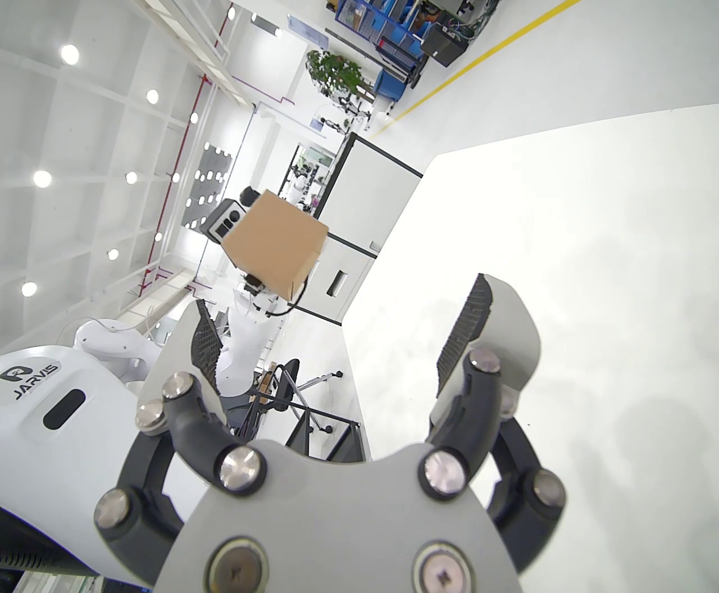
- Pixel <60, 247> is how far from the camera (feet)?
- 11.8 feet
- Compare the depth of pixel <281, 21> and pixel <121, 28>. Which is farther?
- pixel <281, 21>
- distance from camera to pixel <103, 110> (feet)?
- 11.2 feet
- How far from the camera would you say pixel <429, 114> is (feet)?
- 9.0 feet
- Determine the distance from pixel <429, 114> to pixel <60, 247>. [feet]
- 17.0 feet
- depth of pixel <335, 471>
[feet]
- 0.2 feet
